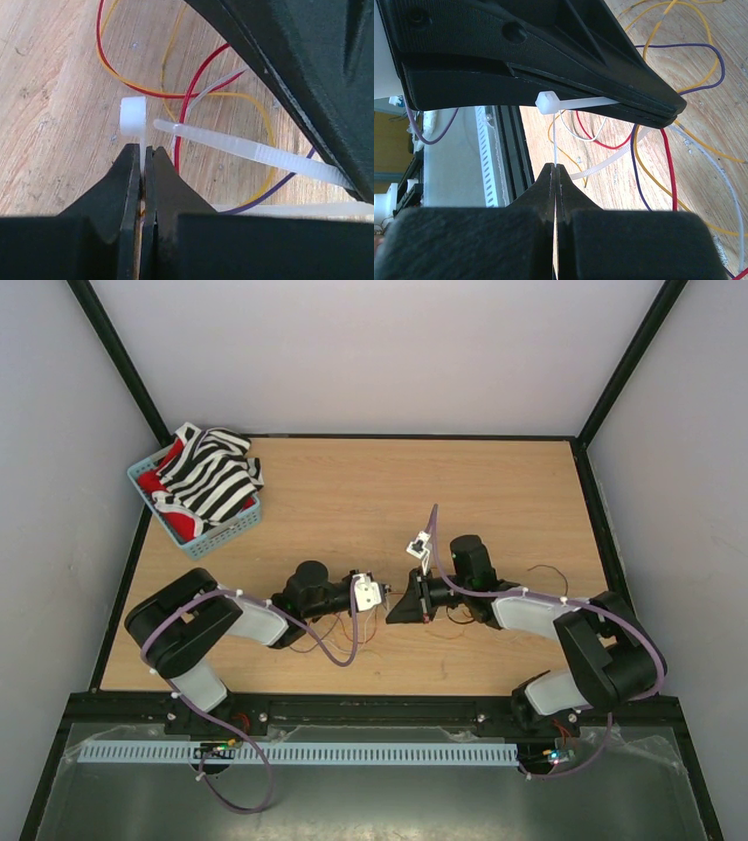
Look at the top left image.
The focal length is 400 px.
Estimate how far from the lens the surface at (363, 167) is.
Approximately 10.3 cm.
Range to the surface at (303, 198)?
Approximately 20.5 cm.
In this photo, does the surface at (310, 106) lie less than 6 cm from the point the shot was taken from?
Nope.
Say which is nearer to the lens: the surface at (264, 120) or the surface at (108, 19).
The surface at (264, 120).
Can you tell how far the surface at (111, 105) is from the camera?
Approximately 26.0 cm.
Tell me the distance from the viewpoint to the surface at (317, 27).
Approximately 9.4 cm.
